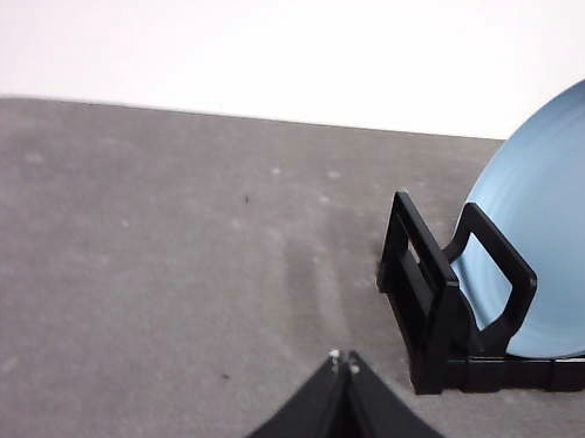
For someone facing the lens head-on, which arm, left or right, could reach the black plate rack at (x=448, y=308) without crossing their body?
left

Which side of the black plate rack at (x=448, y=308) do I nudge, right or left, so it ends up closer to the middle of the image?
right

